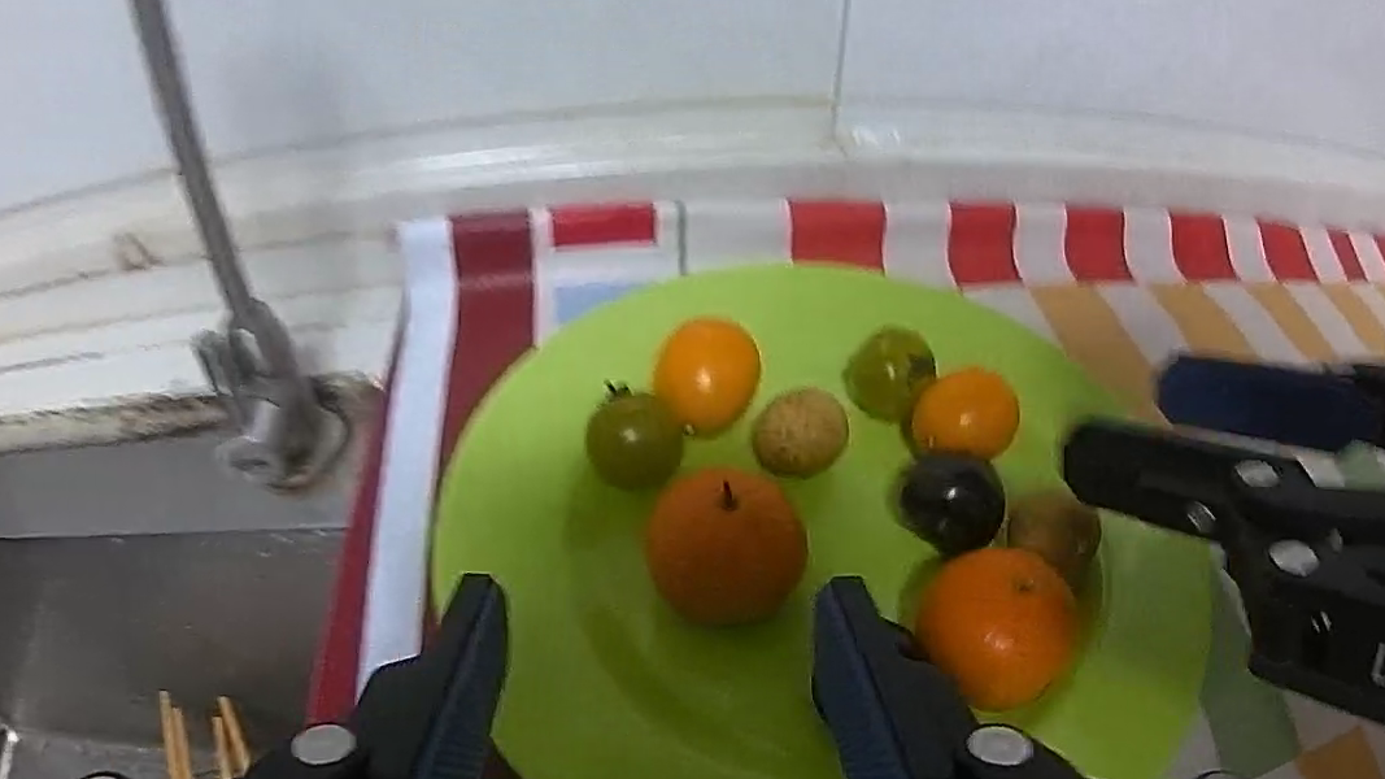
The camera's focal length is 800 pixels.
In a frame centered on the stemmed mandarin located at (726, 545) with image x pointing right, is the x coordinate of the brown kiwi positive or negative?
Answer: positive
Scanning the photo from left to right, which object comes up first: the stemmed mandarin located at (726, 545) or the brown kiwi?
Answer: the stemmed mandarin
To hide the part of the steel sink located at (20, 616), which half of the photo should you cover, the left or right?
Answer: left
